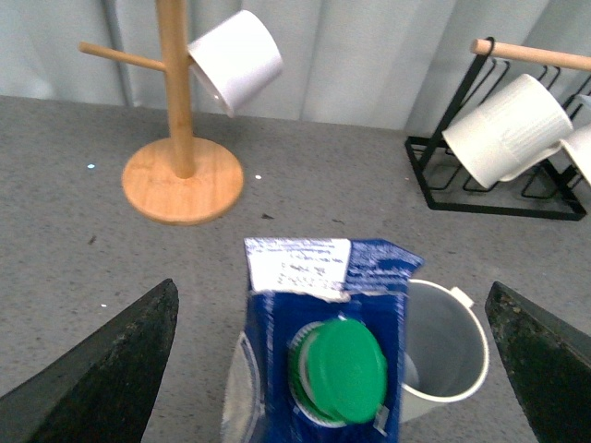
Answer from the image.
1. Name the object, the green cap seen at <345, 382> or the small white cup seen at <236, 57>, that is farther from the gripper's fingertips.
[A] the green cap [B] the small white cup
B
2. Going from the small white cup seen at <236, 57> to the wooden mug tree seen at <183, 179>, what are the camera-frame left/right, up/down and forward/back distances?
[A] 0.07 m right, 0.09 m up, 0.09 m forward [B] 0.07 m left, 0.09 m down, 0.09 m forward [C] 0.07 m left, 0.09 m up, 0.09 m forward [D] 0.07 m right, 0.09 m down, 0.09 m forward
B
